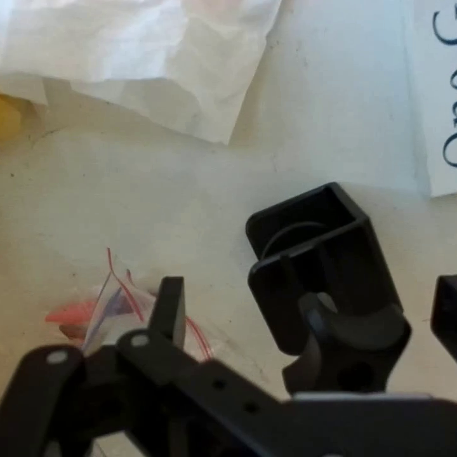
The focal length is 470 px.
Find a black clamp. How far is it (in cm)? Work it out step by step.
Pixel: (321, 283)
Edges: (265, 319), (390, 275)
Size in the image = √((390 - 265)² + (319 - 275)²) = 133 px
Actual size ≈ 5.3 cm
Distance = focal length × actual size / size in the image = 470 × 5.3 / 133 = 18.7 cm
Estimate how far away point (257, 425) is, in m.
0.08
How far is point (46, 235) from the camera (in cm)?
25.8
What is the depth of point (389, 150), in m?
0.24
